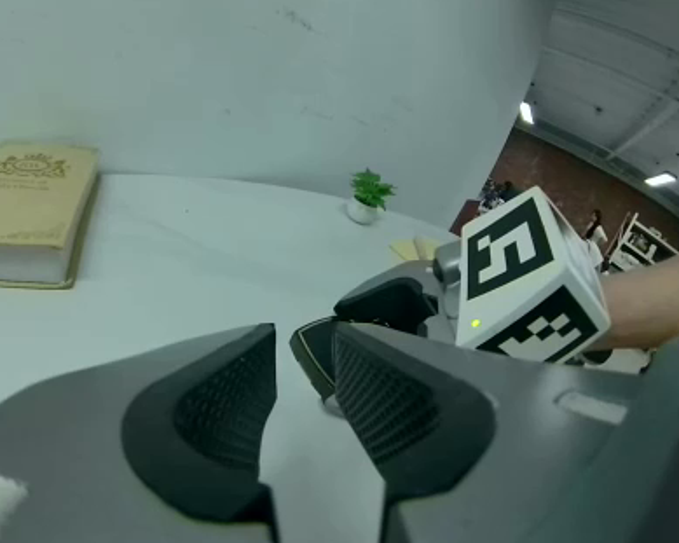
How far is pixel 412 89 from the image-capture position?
62.2cm

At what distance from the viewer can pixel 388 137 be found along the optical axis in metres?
0.683

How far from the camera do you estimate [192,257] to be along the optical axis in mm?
267

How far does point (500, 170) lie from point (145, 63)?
6608mm

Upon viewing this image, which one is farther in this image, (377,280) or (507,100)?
(507,100)

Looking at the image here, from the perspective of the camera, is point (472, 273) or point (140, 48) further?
point (140, 48)

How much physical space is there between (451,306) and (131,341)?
0.233 m

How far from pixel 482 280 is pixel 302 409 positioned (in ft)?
0.520

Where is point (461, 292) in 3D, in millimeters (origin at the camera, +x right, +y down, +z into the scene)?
(70, 14, 150)

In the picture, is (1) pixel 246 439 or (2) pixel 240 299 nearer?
(1) pixel 246 439

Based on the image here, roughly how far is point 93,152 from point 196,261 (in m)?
0.219

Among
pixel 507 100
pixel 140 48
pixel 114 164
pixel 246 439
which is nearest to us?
pixel 246 439

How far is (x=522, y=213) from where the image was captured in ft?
0.444

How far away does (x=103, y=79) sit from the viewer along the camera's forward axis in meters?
0.200

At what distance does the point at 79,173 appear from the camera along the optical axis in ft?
0.648

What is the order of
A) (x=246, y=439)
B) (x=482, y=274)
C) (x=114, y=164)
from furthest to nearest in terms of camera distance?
(x=114, y=164) → (x=482, y=274) → (x=246, y=439)

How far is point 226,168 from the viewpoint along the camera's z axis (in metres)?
0.426

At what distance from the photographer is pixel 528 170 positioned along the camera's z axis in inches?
194.77

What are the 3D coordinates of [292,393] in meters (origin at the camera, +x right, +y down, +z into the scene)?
(-0.035, 0.099, 0.210)

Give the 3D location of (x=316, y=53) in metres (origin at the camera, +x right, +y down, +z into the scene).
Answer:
(-0.033, -0.397, 0.374)

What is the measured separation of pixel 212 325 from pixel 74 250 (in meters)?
0.161

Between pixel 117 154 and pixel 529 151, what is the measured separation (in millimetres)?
6872

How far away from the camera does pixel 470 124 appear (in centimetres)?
103.5
